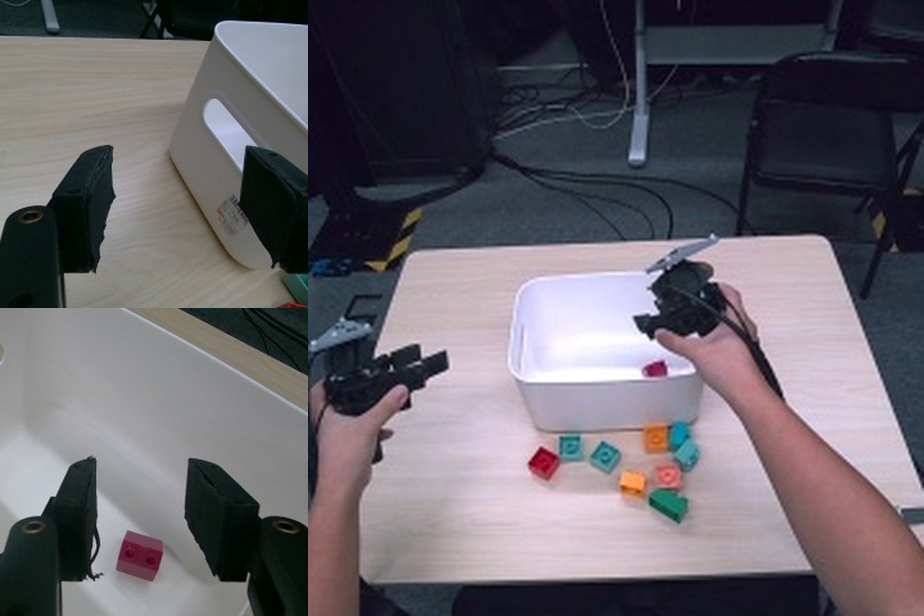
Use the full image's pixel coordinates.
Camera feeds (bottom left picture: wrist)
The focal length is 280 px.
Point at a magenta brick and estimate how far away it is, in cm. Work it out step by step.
Position in the image: (140, 554)
Edge pixels: (120, 550), (160, 562)
Span in the image = √((160 − 120)² + (562 − 550)²) = 42 px
Physical span ≈ 3.2 cm
Distance = focal length × physical span ÷ span in the image = 280 × 3.2 ÷ 42 = 21.3 cm
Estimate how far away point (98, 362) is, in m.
0.23
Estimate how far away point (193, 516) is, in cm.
8.7
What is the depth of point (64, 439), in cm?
29.8
